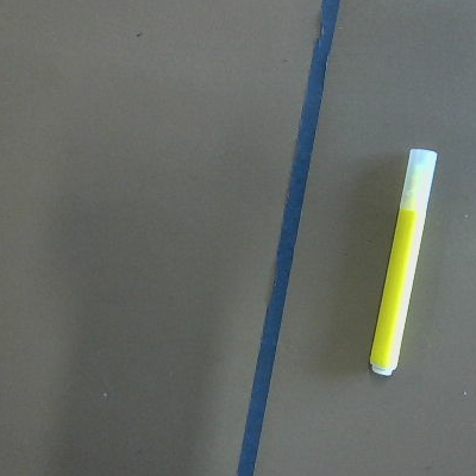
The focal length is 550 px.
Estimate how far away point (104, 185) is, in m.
0.33
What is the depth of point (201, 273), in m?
0.33
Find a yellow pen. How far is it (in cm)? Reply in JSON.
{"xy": [401, 262], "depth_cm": 31.9}
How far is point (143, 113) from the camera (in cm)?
33.1
